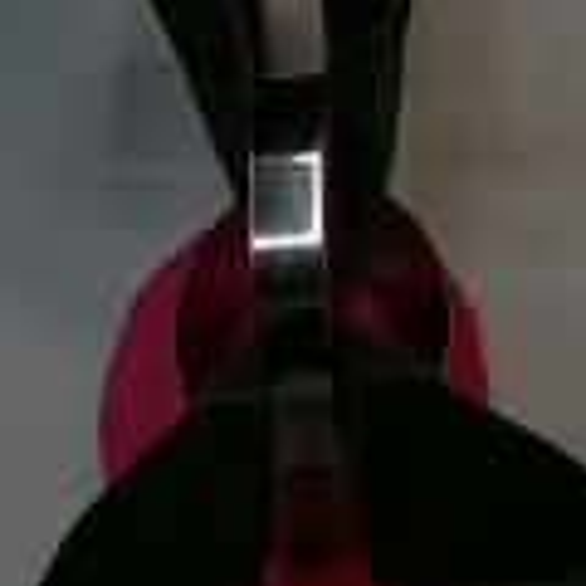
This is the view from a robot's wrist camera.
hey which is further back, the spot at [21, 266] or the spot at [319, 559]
the spot at [21, 266]

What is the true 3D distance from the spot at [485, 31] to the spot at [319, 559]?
5.3 in

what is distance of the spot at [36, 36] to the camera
9.3 in

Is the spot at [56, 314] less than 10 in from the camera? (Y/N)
Y

